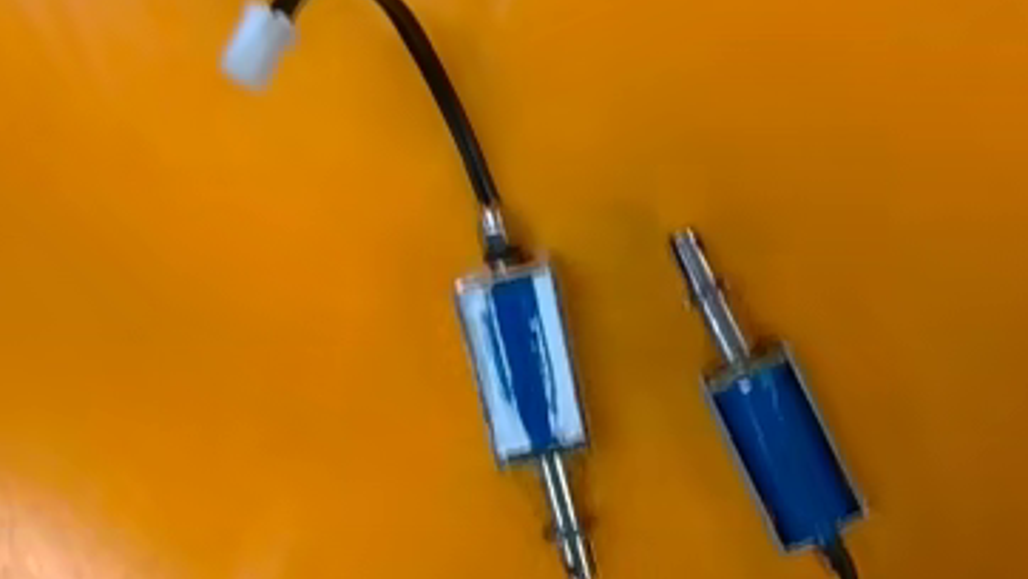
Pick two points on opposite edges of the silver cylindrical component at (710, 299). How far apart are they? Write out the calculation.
True span ≈ 2.2 cm
Edge pixels: (676, 231), (741, 361)
Span in pixels = sqrt((741 - 676)^2 + (361 - 231)^2) = 145 px
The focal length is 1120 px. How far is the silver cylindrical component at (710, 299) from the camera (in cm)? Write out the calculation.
Distance = focal length * true span / span in pixels = 1120 * 2.2 / 145 = 17.0 cm
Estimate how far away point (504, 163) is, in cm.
17.5
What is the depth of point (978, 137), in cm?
17.3
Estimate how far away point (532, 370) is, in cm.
16.8
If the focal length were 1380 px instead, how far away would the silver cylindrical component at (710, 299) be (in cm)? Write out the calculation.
Distance = focal length * true span / span in pixels = 1380 * 2.2 / 145 = 20.9 cm
